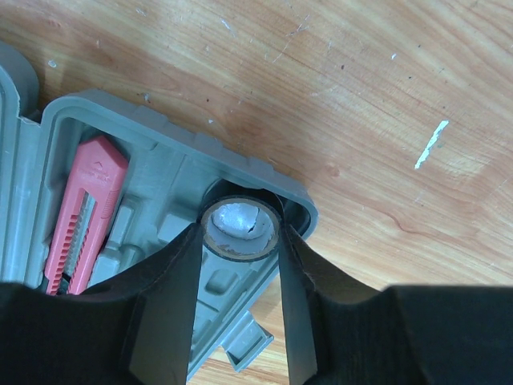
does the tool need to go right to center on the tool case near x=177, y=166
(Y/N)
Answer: N
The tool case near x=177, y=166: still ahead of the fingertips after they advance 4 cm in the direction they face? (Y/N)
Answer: N
